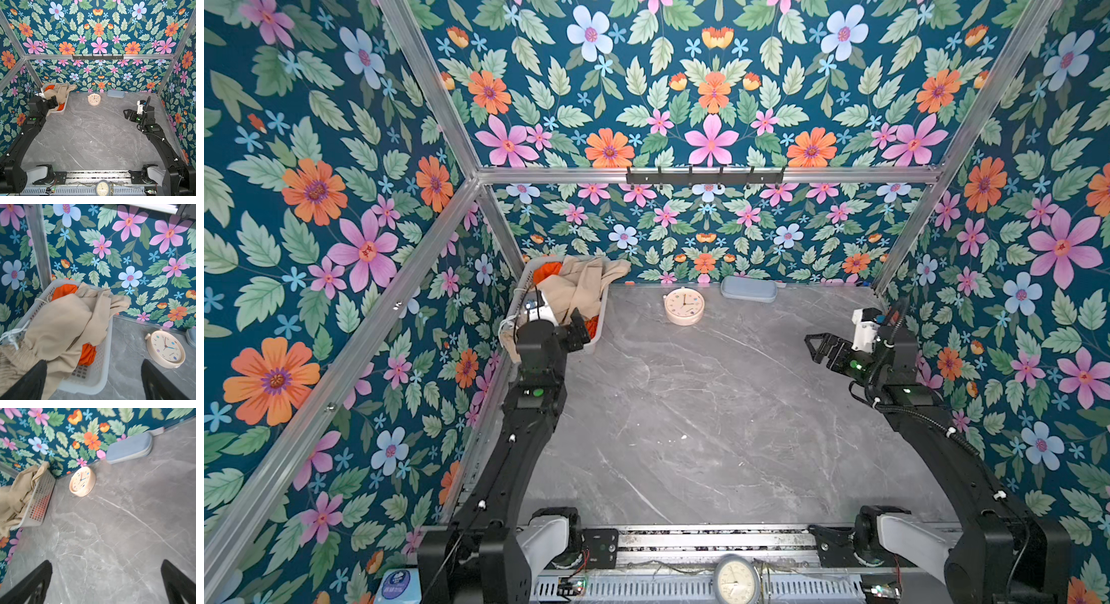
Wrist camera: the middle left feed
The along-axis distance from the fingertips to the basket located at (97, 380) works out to 4 in.
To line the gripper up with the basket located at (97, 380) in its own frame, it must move 7 in down.
